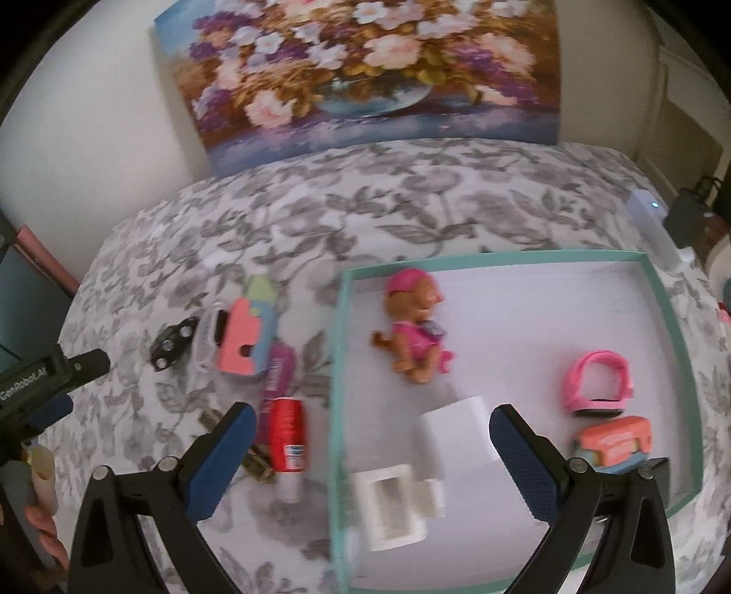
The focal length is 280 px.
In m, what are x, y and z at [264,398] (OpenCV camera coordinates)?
(-0.080, 0.058, 0.197)

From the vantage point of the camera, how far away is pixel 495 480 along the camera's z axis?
14.7cm

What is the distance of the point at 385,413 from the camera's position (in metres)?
0.183

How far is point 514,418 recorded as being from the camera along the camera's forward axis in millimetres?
87

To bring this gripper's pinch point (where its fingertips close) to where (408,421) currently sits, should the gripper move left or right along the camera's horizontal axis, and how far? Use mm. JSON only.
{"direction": "right", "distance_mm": 24}

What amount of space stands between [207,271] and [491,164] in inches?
14.76

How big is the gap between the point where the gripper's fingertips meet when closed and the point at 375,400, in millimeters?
62

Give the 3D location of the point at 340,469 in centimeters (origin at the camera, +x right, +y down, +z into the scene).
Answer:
(-1.8, 9.0, 15.5)

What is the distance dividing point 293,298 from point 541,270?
0.713 ft

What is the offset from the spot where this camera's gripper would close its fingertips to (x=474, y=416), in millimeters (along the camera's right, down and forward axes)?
(58, 17, 17)

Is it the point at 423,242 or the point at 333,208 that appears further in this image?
the point at 333,208

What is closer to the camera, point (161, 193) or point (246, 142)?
point (246, 142)

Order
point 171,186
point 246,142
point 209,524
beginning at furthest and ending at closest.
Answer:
1. point 171,186
2. point 246,142
3. point 209,524

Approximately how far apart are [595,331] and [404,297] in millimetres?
162

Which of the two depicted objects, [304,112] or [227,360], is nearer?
[227,360]

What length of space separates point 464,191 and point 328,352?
222mm

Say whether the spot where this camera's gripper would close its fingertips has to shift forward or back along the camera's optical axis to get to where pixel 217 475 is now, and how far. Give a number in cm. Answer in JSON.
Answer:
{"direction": "back", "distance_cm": 5.9}

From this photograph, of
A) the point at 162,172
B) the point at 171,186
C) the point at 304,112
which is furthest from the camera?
the point at 171,186

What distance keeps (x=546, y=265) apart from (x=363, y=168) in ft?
0.828

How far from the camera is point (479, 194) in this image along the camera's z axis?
266 mm

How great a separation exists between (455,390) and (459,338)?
0.038 meters

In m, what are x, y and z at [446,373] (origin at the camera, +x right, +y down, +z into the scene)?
(0.050, 0.034, 0.179)

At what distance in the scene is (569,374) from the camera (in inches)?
6.34

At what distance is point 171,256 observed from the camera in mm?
339

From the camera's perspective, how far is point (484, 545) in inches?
5.01

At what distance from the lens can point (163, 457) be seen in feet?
0.642

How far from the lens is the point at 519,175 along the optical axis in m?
0.272
